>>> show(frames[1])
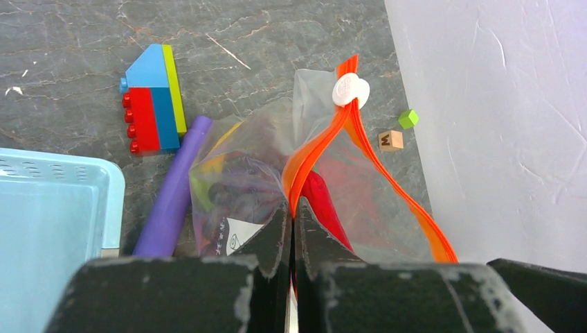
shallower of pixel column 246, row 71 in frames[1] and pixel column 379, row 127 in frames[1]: pixel column 246, row 71 in frames[1]
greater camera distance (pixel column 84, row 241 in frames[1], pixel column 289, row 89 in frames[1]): pixel column 289, row 89 in frames[1]
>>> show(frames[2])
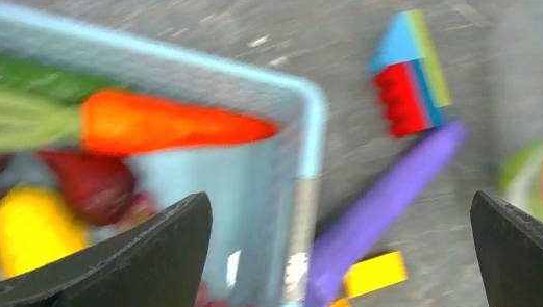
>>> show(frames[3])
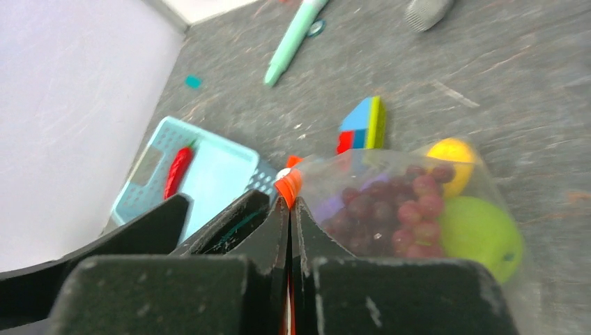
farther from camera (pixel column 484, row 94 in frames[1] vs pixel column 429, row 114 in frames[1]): pixel column 429, row 114 in frames[1]
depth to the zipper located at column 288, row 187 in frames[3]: 13.6 centimeters
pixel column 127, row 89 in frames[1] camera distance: 29.6 centimeters
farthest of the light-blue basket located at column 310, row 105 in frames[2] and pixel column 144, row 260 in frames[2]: the light-blue basket located at column 310, row 105 in frames[2]
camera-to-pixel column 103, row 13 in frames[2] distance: 37.6 centimeters
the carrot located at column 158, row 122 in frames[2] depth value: 31.1 centimeters
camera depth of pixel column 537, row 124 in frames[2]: 44.7 centimeters
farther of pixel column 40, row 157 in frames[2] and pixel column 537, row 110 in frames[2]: pixel column 537, row 110 in frames[2]
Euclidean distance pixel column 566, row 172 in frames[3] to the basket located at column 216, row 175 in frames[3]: 48.9 centimeters
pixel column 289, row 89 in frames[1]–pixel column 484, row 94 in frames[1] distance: 35.7 centimeters
